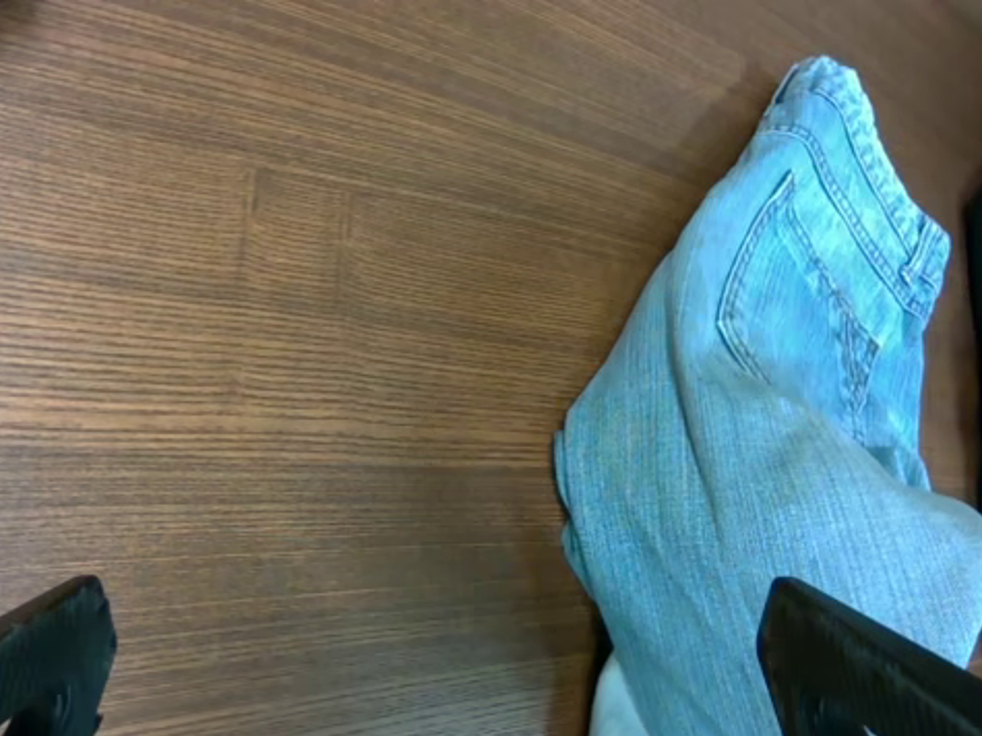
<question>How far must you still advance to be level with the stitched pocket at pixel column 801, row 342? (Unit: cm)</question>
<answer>24.0 centimetres</answer>
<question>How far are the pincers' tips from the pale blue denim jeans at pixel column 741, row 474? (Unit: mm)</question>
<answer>174 millimetres</answer>
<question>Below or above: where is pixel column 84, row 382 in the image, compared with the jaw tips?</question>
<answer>Above</answer>
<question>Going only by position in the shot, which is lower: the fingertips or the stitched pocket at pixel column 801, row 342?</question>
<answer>The fingertips</answer>
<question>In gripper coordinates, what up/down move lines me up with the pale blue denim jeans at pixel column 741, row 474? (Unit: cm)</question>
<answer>Down 6.2 centimetres</answer>
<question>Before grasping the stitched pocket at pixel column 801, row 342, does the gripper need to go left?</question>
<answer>Nope</answer>
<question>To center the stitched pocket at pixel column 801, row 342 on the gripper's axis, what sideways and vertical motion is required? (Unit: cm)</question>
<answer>Right 18.2 centimetres; down 6.2 centimetres</answer>
